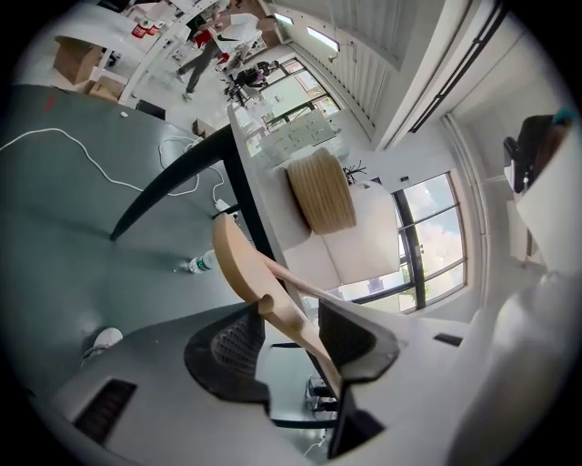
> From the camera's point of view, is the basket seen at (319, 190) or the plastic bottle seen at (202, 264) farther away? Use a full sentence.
In terms of distance to the camera, between the plastic bottle seen at (202, 264) and the basket seen at (319, 190) the larger belongs to the plastic bottle.
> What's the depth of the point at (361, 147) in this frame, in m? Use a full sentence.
The camera sees the point at (361, 147) at a depth of 2.776 m.
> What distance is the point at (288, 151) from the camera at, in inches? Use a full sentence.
In this image, the depth of the point at (288, 151) is roughly 112.7 in.
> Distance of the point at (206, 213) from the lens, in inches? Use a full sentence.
The distance between the lens and the point at (206, 213) is 36.6 in.
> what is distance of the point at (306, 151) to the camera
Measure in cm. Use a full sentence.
The point at (306, 151) is at a depth of 267.6 cm.
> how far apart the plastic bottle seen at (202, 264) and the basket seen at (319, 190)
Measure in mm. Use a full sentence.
The distance from the plastic bottle seen at (202, 264) to the basket seen at (319, 190) is 708 mm.
